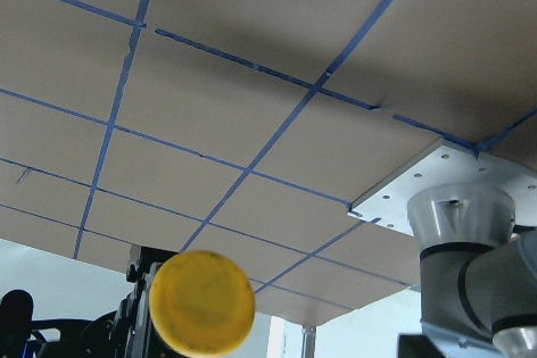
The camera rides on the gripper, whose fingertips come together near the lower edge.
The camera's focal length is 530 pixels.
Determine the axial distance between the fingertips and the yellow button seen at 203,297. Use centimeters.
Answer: 1.9 centimeters.
